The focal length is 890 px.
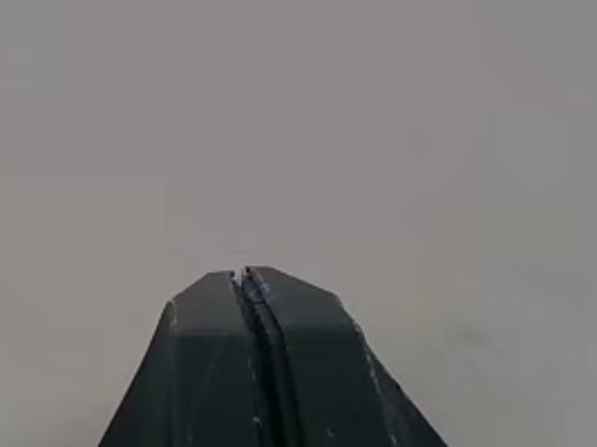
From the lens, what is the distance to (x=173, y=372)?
74 mm

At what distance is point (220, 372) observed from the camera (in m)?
0.074

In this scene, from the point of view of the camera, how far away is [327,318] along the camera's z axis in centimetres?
8.1

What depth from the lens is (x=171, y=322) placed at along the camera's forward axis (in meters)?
0.080
